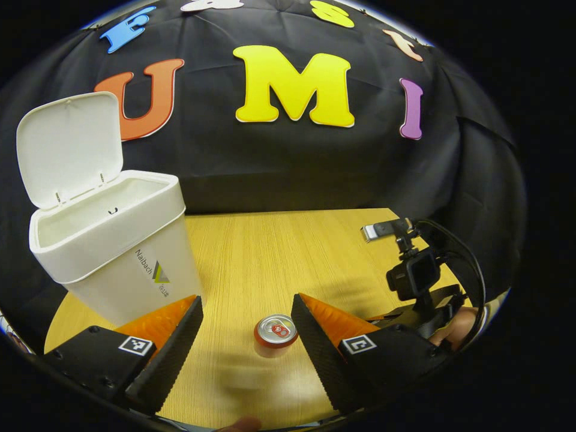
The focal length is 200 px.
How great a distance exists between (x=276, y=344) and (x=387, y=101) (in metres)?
0.748

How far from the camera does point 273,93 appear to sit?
1.324 ft

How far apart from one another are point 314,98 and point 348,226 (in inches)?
17.69

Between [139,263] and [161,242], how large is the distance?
3.9 cm

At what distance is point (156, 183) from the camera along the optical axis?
0.214 metres

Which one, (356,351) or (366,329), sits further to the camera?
(366,329)

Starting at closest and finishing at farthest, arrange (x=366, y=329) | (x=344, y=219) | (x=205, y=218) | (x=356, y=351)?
(x=356, y=351)
(x=366, y=329)
(x=205, y=218)
(x=344, y=219)

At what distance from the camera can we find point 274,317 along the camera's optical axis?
0.696ft

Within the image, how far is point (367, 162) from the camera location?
0.573 meters

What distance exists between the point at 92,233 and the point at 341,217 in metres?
0.654

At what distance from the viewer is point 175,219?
0.193 metres

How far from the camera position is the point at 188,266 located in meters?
0.237

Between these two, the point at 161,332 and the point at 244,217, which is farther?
the point at 244,217

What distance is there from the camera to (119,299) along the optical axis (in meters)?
0.125

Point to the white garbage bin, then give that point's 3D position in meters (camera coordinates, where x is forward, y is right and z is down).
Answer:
(120, 252), at (0.123, -0.152, 0.038)

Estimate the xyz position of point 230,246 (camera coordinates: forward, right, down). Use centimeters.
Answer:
(48.2, -14.9, 9.3)

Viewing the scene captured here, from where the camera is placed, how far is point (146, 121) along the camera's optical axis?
0.350 m

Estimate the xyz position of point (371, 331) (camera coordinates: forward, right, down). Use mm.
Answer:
(84, 52, 73)
